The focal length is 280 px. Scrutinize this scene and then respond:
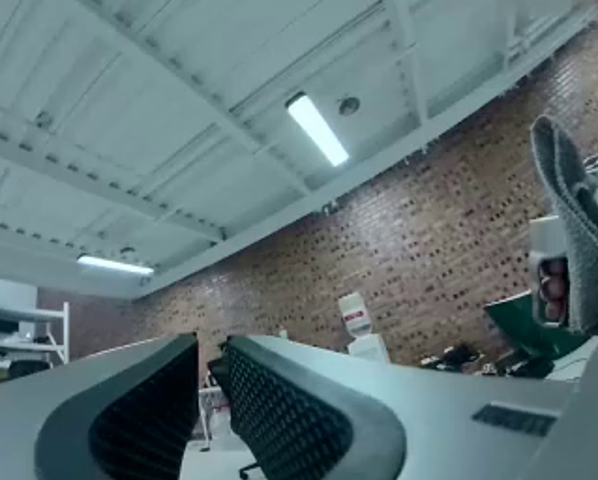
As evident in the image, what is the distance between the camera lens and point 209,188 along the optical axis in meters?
3.328

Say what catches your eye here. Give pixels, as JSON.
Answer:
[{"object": "cloth", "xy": [589, 235]}]

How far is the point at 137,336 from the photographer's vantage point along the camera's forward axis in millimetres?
4576

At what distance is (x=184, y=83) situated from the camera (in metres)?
1.796

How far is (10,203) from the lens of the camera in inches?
83.80

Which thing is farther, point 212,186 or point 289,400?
point 212,186

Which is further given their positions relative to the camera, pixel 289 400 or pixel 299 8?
pixel 299 8

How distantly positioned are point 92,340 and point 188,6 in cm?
634.5

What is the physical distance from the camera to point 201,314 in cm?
421.8

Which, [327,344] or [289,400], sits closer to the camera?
[289,400]

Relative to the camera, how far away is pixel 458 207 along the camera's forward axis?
3.321 metres

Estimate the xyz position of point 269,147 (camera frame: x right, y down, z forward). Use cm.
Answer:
(-29.2, -97.7, 288.5)

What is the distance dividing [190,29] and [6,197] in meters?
2.770

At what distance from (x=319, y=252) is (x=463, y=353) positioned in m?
1.987

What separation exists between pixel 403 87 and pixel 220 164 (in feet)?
7.479

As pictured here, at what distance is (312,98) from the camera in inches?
104.34

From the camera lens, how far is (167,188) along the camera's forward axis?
9.996 ft

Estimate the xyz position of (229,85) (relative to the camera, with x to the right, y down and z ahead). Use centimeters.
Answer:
(-54.5, -132.6, 214.4)
